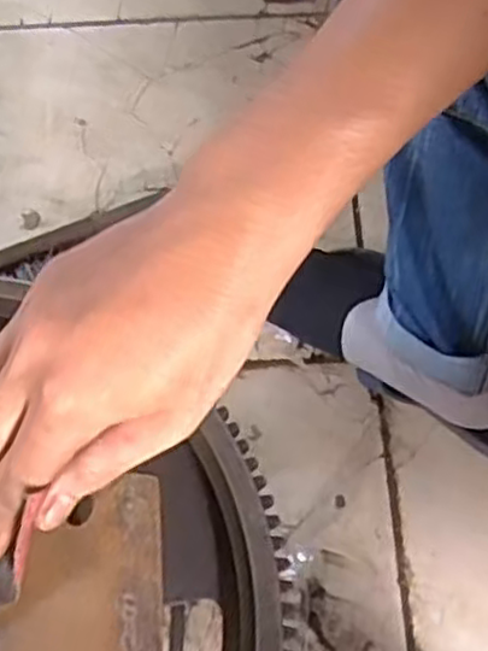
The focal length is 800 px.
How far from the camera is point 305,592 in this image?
2.251 ft

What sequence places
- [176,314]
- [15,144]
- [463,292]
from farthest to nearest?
[15,144], [463,292], [176,314]

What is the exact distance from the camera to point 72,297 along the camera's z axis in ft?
0.89

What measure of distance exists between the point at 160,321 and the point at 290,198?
0.198 feet

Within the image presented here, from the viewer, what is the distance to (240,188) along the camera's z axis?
0.27 metres

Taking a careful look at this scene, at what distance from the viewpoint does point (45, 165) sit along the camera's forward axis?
81.7 centimetres

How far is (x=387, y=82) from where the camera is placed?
0.883 feet

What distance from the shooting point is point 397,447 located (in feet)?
2.39

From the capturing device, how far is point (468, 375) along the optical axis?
594 mm

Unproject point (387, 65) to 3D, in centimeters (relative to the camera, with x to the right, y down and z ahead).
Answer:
(5.0, -9.1, 27.0)

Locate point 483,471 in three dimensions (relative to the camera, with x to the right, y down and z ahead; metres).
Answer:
(0.205, 0.121, 0.721)

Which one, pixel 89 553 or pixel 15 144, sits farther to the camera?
pixel 15 144

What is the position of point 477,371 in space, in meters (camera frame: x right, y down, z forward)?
(0.167, 0.030, 0.591)

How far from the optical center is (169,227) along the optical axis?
0.890ft

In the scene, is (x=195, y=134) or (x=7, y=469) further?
(x=195, y=134)

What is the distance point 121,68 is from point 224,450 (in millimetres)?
609

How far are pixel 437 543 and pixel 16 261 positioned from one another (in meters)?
0.45

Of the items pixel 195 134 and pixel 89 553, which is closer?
pixel 89 553

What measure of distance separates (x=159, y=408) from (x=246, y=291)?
1.91 inches

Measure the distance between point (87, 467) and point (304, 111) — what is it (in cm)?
14.5

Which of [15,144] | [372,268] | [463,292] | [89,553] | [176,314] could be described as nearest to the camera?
[176,314]

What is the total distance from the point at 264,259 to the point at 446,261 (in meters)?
0.31

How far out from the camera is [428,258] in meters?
0.56
